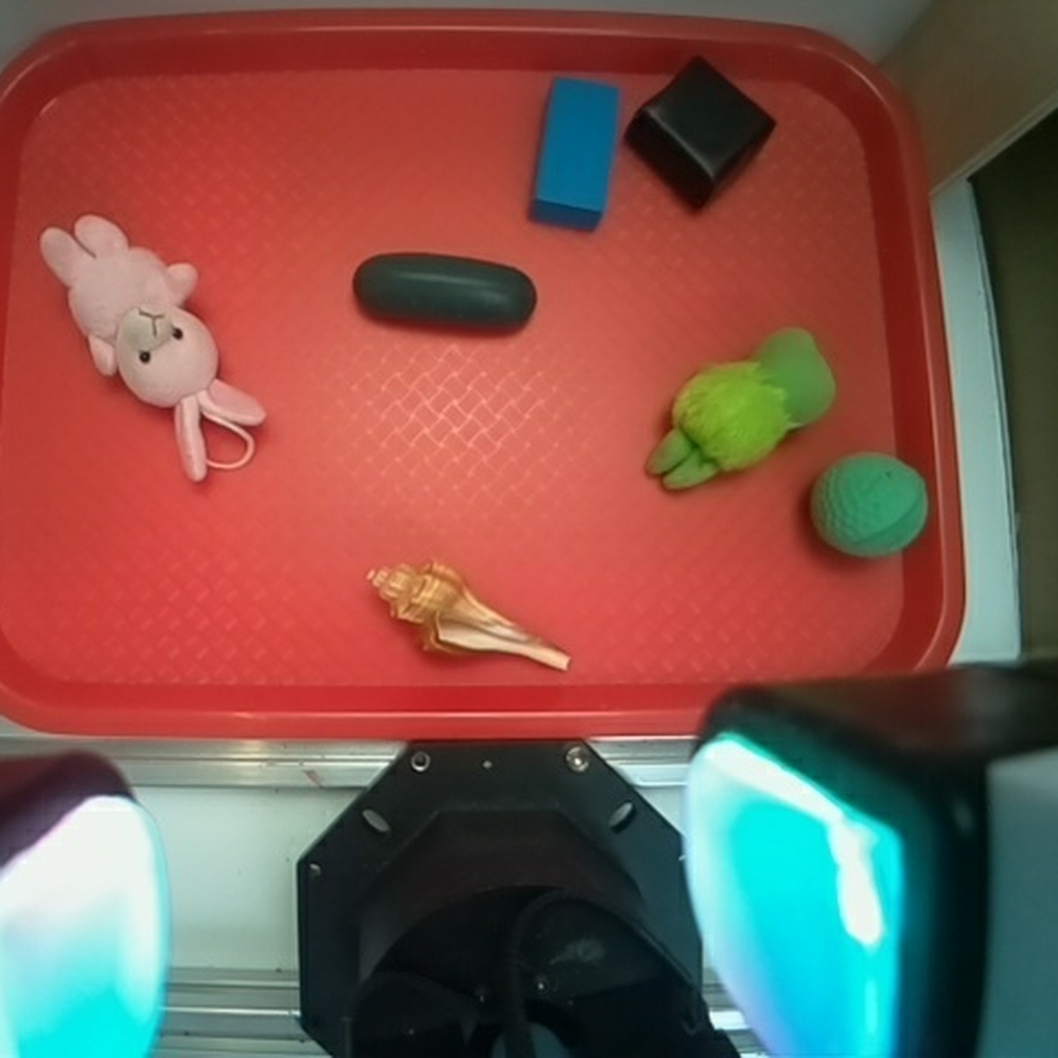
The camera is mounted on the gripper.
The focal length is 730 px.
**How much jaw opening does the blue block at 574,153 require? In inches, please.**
About 1.2 in across.

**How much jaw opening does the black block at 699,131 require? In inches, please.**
About 1.8 in across.

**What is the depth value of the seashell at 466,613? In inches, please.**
Maybe 10.6 in.

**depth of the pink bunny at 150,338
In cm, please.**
About 25.7 cm from the camera.

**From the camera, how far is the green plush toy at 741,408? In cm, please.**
Approximately 26.4 cm.

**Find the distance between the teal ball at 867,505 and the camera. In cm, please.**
Roughly 26.3 cm.

